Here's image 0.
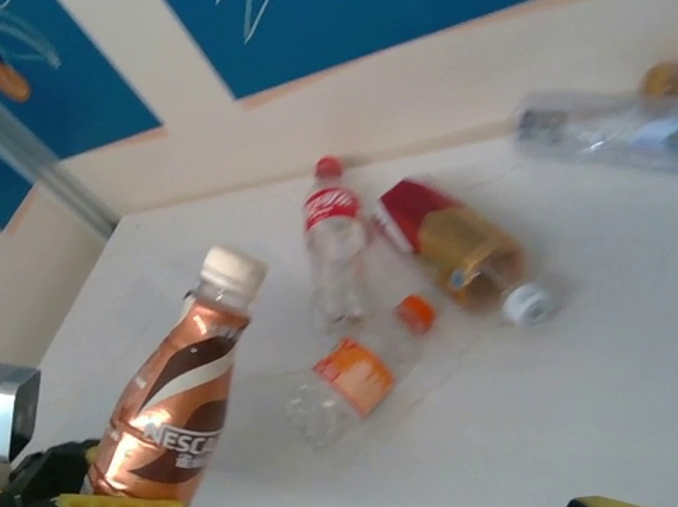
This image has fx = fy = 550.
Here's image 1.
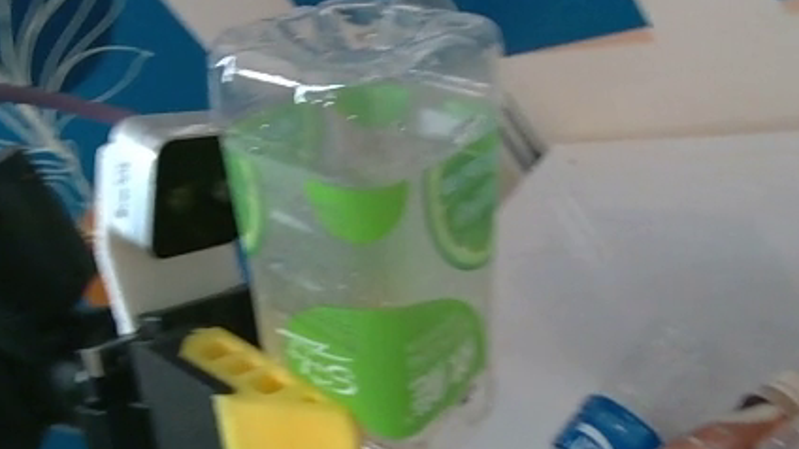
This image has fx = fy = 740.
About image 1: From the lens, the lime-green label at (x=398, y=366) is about 0.187 m away.
